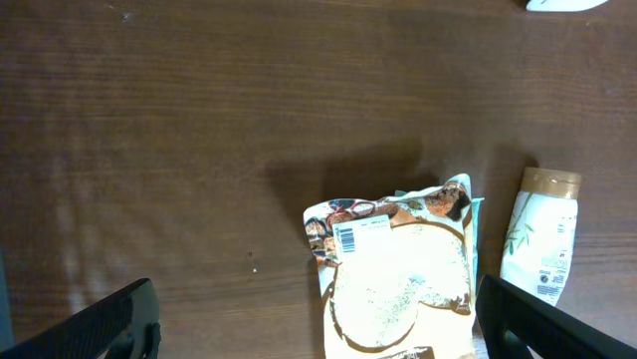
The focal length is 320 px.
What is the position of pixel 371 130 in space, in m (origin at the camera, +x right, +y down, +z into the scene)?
(0.052, -0.050, 0.313)

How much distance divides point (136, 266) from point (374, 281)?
0.21 m

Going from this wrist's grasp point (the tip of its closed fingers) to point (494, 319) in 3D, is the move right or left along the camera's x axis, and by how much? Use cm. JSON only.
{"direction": "right", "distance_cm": 4.8}

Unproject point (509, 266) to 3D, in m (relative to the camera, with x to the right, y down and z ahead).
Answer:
(0.196, 0.087, 0.329)

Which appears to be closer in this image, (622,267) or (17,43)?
(17,43)

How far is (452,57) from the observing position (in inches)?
12.71

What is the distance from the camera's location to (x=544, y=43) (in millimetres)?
341

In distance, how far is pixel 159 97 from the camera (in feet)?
0.91

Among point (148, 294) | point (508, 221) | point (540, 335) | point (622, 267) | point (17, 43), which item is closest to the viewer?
point (540, 335)

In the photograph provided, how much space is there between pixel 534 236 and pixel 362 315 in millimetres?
186

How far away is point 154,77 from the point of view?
0.28 m

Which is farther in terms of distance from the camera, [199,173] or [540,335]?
[199,173]

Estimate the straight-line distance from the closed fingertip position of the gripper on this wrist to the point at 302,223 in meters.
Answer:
0.21

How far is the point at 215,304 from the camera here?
299 mm

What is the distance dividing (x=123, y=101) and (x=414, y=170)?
0.27m

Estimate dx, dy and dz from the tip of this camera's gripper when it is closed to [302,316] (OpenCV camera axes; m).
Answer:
(-0.015, 0.098, 0.220)

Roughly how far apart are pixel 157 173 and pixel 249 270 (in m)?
0.12

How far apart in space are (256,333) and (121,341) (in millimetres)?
250

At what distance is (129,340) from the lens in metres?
0.08

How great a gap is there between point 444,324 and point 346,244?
125 millimetres

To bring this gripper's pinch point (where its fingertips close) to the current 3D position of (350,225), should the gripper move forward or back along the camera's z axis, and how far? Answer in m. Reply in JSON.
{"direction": "forward", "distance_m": 0.181}

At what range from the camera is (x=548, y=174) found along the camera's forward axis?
312 mm

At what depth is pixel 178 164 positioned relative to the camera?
0.28m

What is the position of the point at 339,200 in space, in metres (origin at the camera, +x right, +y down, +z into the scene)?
(0.018, 0.016, 0.272)

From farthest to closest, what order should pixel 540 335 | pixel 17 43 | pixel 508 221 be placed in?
pixel 508 221 → pixel 17 43 → pixel 540 335

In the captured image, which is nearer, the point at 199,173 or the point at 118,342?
the point at 118,342

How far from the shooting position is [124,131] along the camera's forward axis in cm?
27.4
